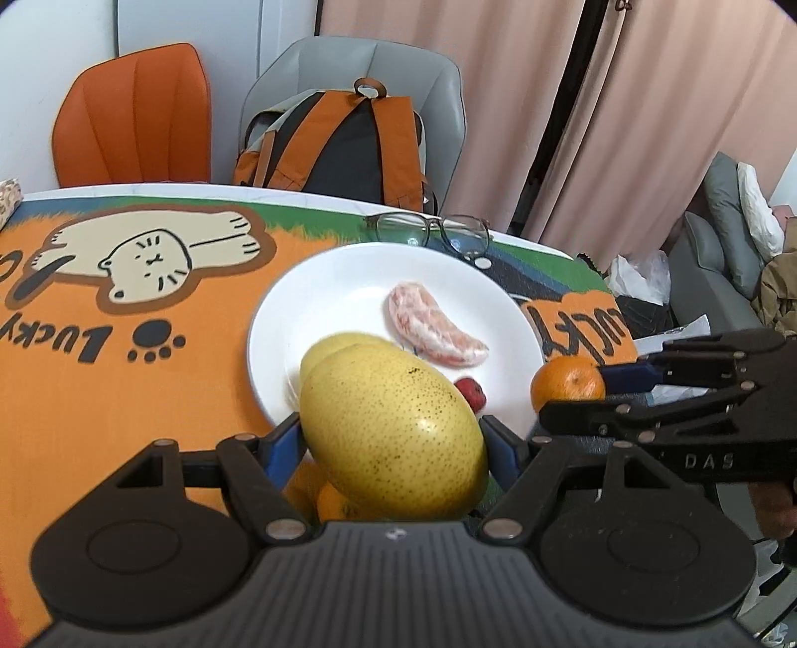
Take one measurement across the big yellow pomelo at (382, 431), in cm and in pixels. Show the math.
Actual size ≈ 5.9 cm
Edge pixels: (303, 431), (480, 431)
Size in pixels = 480 - 303 = 177 px
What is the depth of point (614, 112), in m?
1.081
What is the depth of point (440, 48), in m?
1.042
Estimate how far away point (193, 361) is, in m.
0.252
